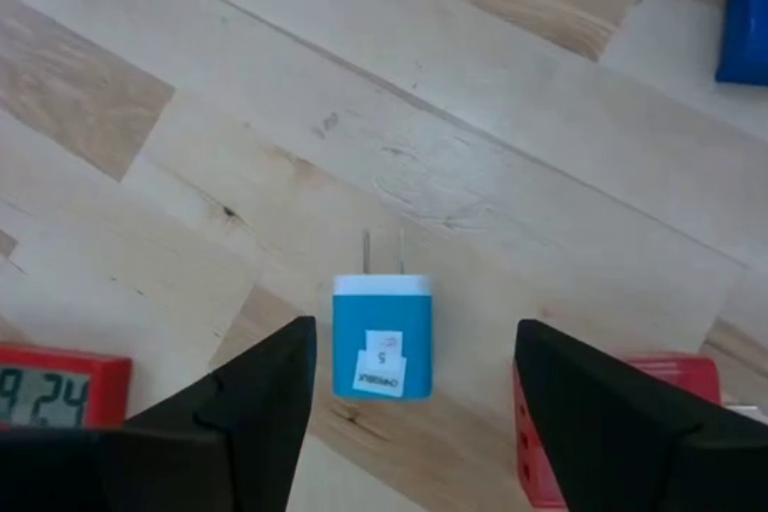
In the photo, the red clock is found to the left of the gripper.
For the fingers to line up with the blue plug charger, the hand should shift 0.8 centimeters left.
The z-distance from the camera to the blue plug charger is 14.2 centimeters.
